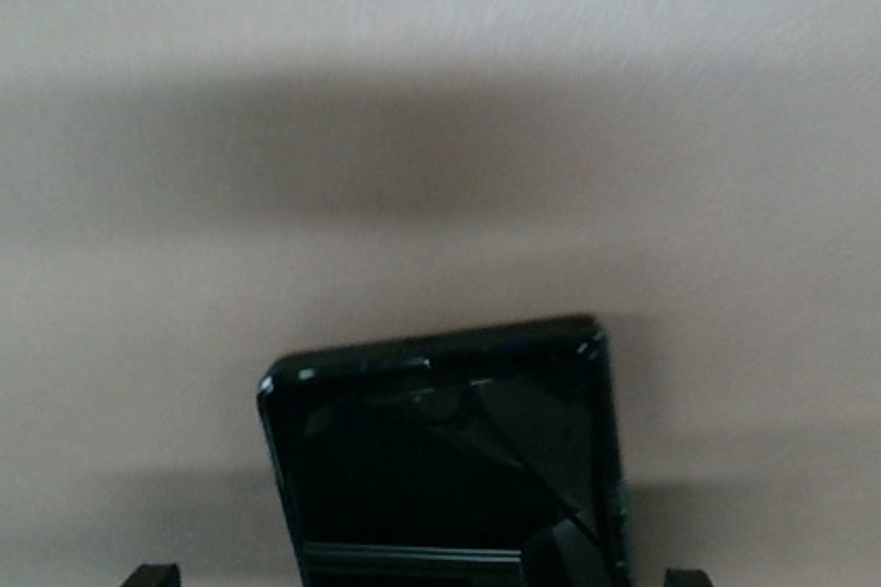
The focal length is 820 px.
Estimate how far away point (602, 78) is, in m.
0.15
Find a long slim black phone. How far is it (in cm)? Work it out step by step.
Location: (448, 463)
Opposite edges: (303, 580), (624, 543)
Apparent size = sqrt((624 - 303)**2 + (580 - 543)**2) = 323 px
Actual size ~ 6.6 cm
Distance from the camera = focal length * actual size / apparent size = 820 * 6.6 / 323 = 16.8 cm
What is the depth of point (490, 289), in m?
0.16
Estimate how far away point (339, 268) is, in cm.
16.2
